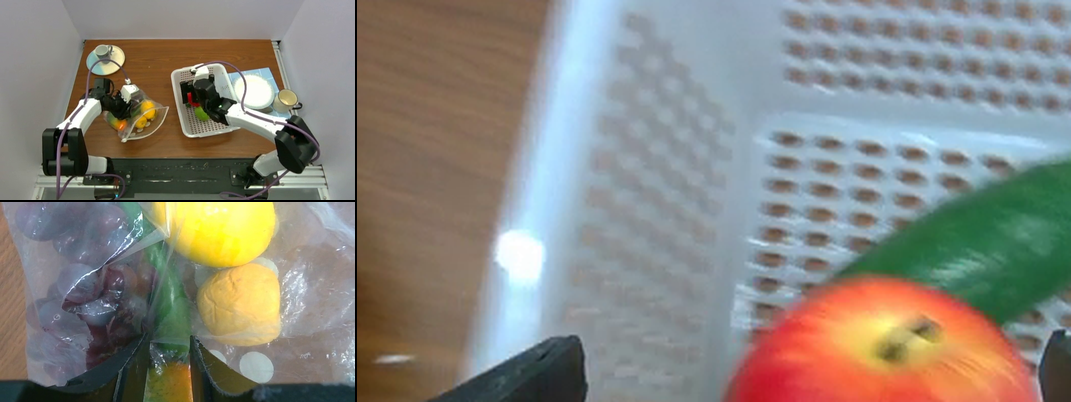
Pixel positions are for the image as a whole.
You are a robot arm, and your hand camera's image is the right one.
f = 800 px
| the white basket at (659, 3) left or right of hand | left |
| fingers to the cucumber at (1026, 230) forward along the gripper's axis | 9 cm |
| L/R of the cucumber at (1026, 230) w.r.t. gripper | right |
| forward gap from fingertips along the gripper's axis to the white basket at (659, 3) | 12 cm |
